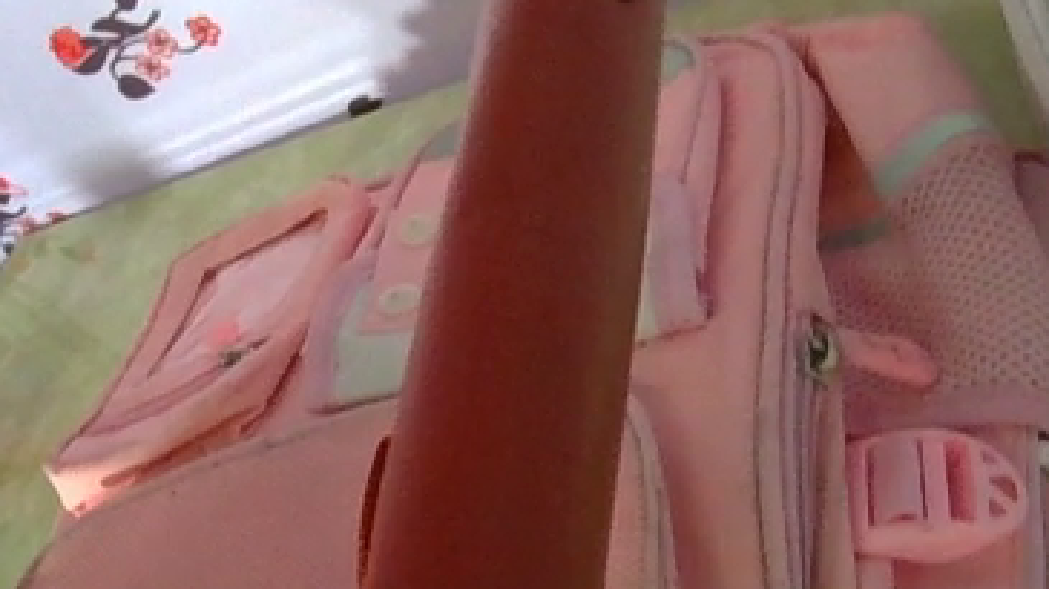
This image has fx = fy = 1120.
teleop here, will the pink buckle at (x=938, y=495) fit between the pads at 2 centimetres open? True or false? False
How far away does the pink buckle at (x=938, y=495) sit from the point where this was shot? About 25 centimetres
